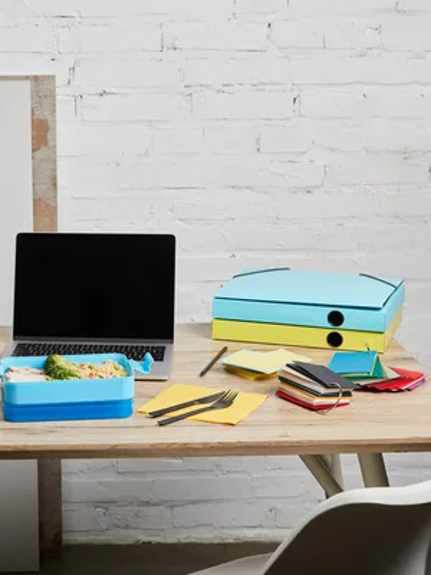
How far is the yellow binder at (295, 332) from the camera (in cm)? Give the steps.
Edge pixels: (211, 336), (399, 327)
Real span across the line of sight ≈ 39.9 cm
Span in pixels = √((399 − 211)² + (336 − 327)²) = 188 px
Focal length ≈ 1050 px
Distance = focal length × real span ÷ span in pixels = 1050 × 39.9 ÷ 188 = 222.8 cm
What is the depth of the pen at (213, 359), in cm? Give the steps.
Edge pixels: (227, 346), (199, 377)
Real span across the line of sight ≈ 8.5 cm
Span in pixels = √((227 − 199)² + (377 − 346)²) = 42 px
Distance = focal length × real span ÷ span in pixels = 1050 × 8.5 ÷ 42 = 212.5 cm
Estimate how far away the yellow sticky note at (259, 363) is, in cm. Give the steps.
Edge pixels: (220, 362), (309, 360)
Real span across the line of sight ≈ 17.7 cm
Span in pixels = √((309 − 220)² + (362 − 360)²) = 89 px
Distance = focal length × real span ÷ span in pixels = 1050 × 17.7 ÷ 89 = 208.8 cm
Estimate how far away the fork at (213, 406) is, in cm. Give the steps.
Edge pixels: (160, 426), (237, 392)
Real span across the line of sight ≈ 15.0 cm
Span in pixels = √((237 − 160)² + (426 − 392)²) = 84 px
Distance = focal length × real span ÷ span in pixels = 1050 × 15.0 ÷ 84 = 187.5 cm
